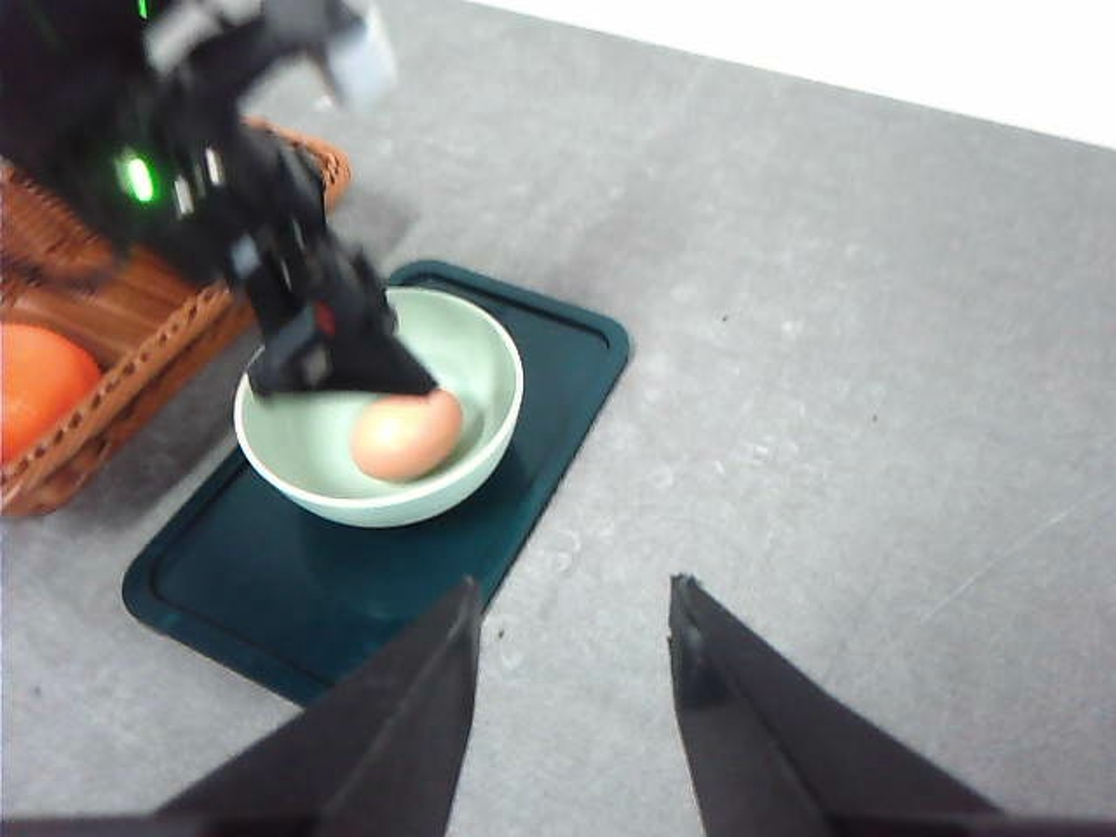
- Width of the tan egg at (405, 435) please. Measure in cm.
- Approximately 5.3 cm.
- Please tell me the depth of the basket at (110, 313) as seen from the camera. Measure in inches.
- Maybe 18.9 in.
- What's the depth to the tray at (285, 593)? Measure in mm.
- It's 375 mm away.
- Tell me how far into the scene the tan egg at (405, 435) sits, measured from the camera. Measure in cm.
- Looks like 37.9 cm.
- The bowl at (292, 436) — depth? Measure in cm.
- Its depth is about 39.5 cm.
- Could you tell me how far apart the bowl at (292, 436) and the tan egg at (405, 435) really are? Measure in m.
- Roughly 0.062 m in a straight line.
